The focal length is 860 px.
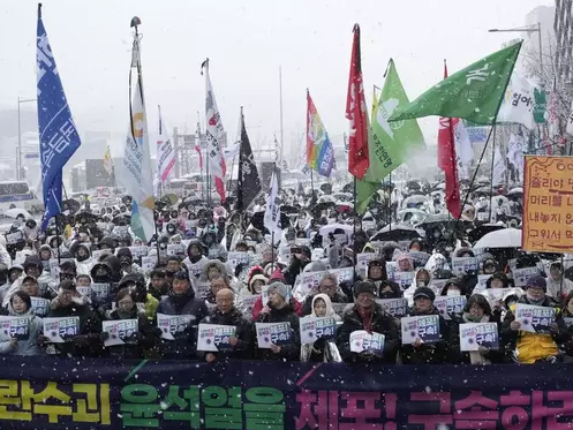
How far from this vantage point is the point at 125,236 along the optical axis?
674 inches

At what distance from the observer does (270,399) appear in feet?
21.6

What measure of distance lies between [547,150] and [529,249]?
1675 inches

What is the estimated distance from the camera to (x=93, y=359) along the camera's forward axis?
6.91 m

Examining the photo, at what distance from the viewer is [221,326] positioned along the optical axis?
672 cm

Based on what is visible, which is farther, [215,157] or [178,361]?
[215,157]

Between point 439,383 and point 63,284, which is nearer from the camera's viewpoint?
point 439,383

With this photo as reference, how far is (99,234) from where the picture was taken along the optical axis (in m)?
19.1

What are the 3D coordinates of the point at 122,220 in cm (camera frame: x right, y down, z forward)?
(-401, 14, 2106)

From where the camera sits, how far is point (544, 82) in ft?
138

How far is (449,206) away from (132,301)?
5525 millimetres

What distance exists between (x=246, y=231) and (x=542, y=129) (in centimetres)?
3439

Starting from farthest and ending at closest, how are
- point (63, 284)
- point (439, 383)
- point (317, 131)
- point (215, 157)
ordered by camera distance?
point (317, 131) > point (215, 157) > point (63, 284) > point (439, 383)

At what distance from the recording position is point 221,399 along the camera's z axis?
6.67 meters

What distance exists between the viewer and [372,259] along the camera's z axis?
32.3 ft

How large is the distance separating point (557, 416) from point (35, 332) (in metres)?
4.28

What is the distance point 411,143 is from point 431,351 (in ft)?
24.1

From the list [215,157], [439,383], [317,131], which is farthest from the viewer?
[317,131]

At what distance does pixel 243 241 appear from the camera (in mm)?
13584

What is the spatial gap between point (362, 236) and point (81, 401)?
27.2 ft

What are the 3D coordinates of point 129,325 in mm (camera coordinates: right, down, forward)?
(-1285, 907, 7038)

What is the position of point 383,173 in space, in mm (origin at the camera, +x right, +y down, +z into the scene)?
(1448, -621, 12810)
